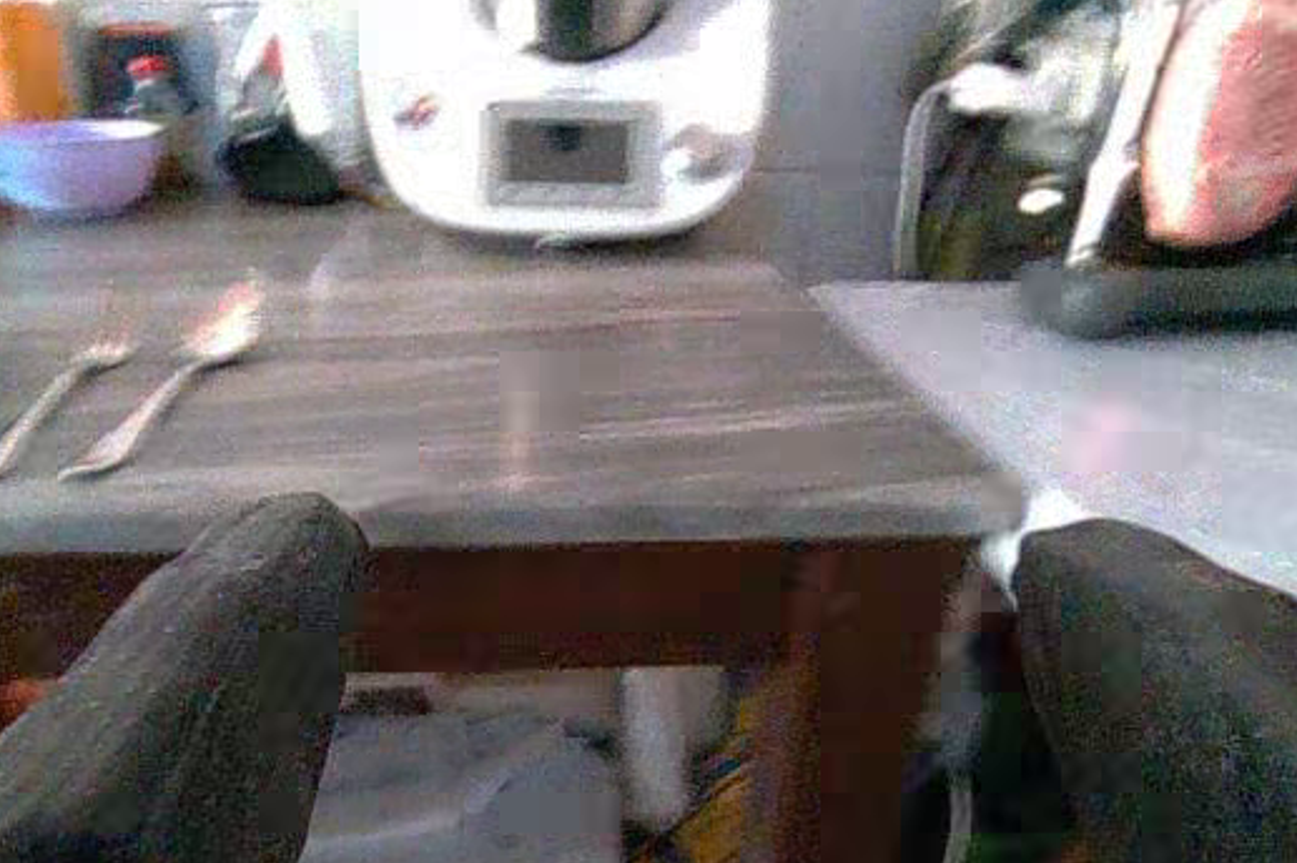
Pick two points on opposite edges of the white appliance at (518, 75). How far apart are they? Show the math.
True size ≈ 28.9 cm
Opposite edges: (362, 75), (766, 75)
Apparent size = 766 - 362 = 404 px
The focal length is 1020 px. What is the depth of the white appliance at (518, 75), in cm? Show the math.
Depth = focal length × true size / apparent size = 1020 × 28.9 / 404 = 73.0 cm
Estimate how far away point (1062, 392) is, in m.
0.493
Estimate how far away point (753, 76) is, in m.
0.731
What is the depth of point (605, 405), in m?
0.446
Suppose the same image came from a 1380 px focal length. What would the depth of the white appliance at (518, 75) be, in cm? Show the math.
Depth = focal length × true size / apparent size = 1380 × 28.9 / 404 = 98.7 cm
